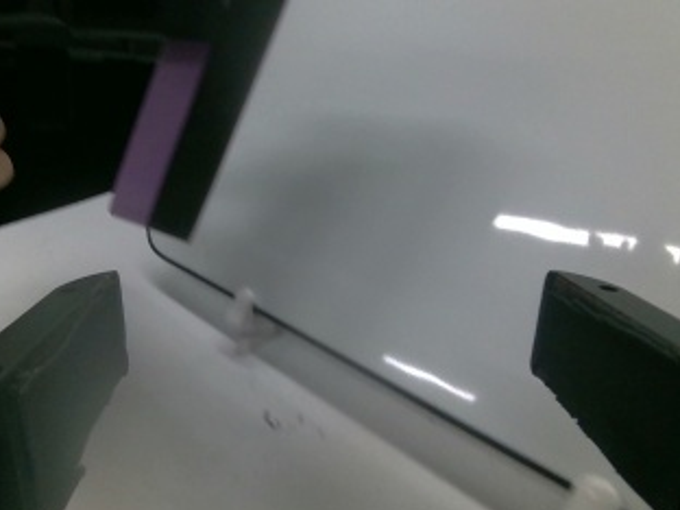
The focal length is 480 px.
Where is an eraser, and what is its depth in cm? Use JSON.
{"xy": [158, 120], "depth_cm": 14.2}
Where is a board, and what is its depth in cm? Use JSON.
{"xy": [502, 140], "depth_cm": 19.1}
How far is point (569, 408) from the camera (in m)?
0.090
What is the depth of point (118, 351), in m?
0.093
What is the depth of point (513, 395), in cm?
16.4
